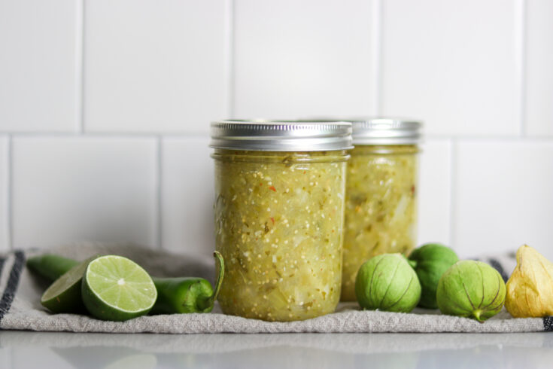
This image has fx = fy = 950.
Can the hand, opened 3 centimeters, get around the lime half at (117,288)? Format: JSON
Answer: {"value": false}
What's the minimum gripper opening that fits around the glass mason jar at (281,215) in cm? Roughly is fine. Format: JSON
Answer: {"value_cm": 8}
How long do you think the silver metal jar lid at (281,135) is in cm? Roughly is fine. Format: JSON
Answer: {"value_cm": 9}
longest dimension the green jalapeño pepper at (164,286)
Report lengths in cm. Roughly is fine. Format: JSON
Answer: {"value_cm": 13}
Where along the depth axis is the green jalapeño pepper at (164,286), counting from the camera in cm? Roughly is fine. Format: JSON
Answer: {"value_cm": 64}
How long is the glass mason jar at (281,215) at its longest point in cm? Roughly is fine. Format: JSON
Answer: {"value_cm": 13}
